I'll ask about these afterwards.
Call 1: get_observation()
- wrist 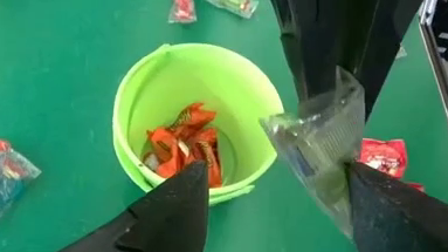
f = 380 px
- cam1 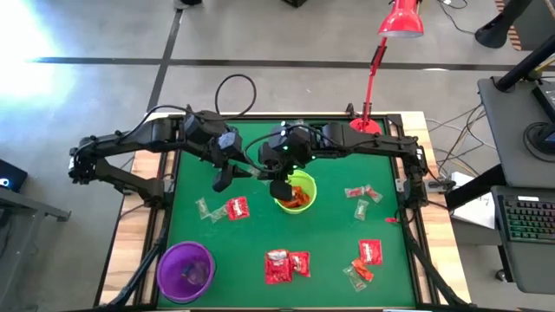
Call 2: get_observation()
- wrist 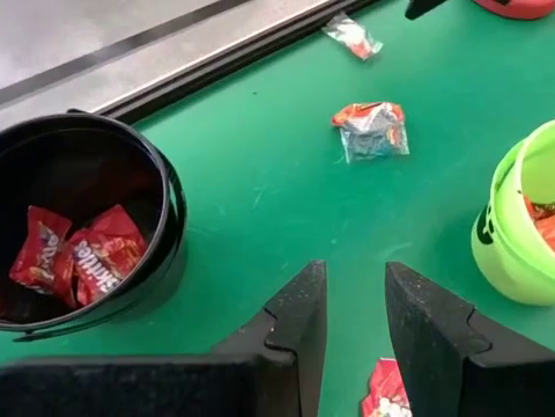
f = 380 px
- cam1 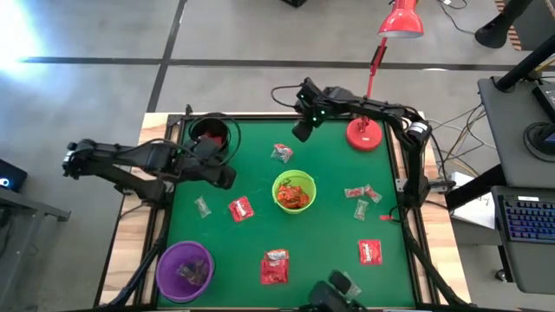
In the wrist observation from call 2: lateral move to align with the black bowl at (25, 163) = left: 230 mm
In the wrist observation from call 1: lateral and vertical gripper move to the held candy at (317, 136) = right: 9 mm and up: 15 mm
